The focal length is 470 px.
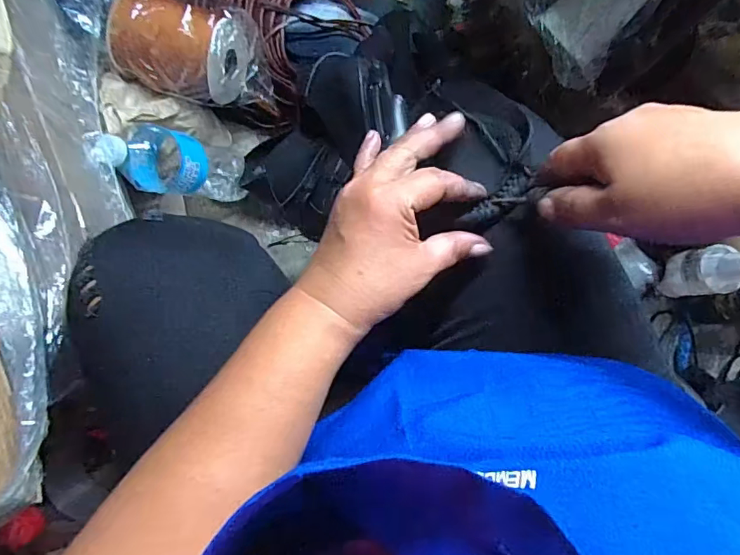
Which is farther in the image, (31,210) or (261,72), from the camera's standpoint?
(261,72)

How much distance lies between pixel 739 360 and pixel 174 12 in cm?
98.7

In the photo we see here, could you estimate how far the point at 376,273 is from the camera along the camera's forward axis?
26.8cm

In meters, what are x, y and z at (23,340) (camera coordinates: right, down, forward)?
(-0.225, 0.041, 0.314)

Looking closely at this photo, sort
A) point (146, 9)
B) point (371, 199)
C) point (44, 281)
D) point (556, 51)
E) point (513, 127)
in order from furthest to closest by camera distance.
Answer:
point (146, 9)
point (556, 51)
point (44, 281)
point (513, 127)
point (371, 199)

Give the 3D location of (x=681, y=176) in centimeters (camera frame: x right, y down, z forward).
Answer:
(13.2, -4.3, 19.7)

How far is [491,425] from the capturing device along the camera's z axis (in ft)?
0.748

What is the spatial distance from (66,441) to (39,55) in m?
0.360

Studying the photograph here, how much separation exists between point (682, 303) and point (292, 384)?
0.721 meters

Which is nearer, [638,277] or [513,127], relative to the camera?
[513,127]

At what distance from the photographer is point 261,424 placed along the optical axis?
0.247 meters

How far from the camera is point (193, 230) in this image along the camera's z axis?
34.8cm

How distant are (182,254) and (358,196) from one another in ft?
0.472

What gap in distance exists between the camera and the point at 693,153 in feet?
0.638

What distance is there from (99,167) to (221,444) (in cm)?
36.6

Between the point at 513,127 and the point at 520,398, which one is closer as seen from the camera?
the point at 520,398

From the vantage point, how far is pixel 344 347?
27.1 cm

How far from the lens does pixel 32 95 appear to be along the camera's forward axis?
43.5 cm

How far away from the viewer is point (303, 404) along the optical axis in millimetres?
259

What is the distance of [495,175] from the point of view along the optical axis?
1.029ft

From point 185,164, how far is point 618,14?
479 mm

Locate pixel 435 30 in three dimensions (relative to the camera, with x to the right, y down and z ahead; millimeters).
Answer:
(103, -389, 742)

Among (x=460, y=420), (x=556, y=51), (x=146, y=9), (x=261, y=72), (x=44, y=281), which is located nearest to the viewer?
(x=460, y=420)
